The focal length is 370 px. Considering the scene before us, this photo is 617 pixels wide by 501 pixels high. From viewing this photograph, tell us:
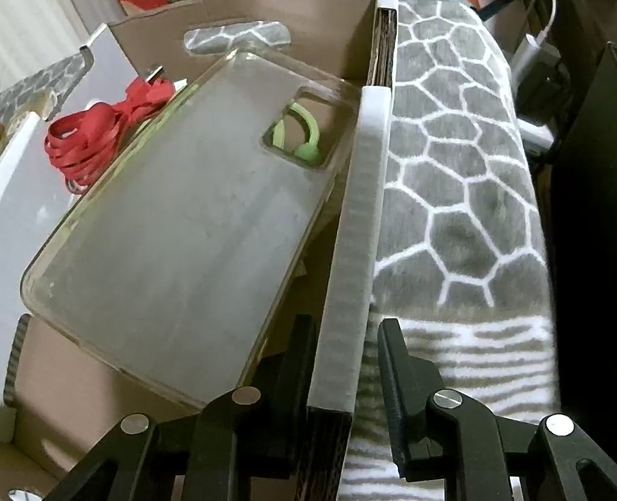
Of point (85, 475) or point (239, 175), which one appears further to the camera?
point (239, 175)

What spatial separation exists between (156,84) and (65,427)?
0.190 meters

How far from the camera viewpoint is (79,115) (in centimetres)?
16.3

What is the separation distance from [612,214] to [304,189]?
5.55 inches

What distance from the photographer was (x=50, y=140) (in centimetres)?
15.2

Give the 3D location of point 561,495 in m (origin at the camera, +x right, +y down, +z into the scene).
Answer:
(0.043, 0.045, 0.043)

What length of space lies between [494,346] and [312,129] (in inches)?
4.82

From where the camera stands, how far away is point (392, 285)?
0.471 feet

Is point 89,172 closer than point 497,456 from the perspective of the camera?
No

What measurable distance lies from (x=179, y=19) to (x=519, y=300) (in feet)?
0.731

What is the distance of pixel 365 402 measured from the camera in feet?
0.414

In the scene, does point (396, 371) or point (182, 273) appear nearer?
point (396, 371)

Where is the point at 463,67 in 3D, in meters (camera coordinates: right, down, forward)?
(0.091, -0.110, 0.188)

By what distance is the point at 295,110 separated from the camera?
0.551 feet

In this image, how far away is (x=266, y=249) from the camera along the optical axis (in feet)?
0.462

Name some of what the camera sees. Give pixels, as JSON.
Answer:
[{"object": "clear phone case", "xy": [188, 216]}, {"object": "red cable", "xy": [97, 138]}, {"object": "green ring", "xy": [300, 138]}]

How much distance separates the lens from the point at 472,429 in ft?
0.208

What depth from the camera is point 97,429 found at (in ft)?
0.445
